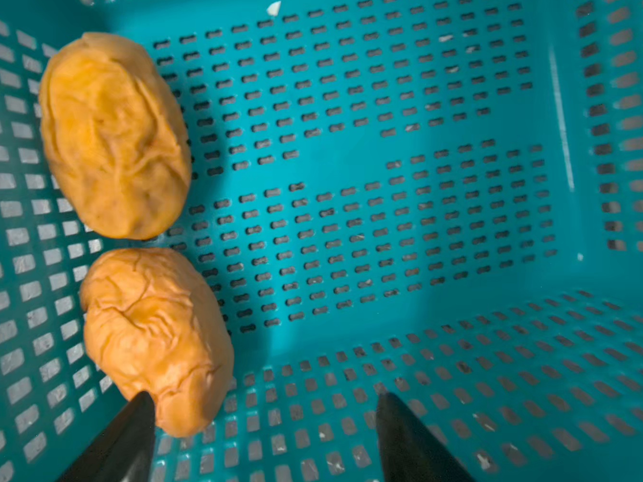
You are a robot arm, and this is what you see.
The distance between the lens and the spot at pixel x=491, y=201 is 21.8 centimetres.
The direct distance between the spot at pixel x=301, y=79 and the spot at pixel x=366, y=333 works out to 14.9 centimetres.
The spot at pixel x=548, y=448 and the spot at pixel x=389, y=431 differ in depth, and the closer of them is the spot at pixel x=389, y=431.
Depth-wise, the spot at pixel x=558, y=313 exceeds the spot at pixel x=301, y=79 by 3.2 centimetres.
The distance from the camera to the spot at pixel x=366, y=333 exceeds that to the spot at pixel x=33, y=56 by 7.8 centimetres.
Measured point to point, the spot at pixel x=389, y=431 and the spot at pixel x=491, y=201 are 17.1 centimetres apart.
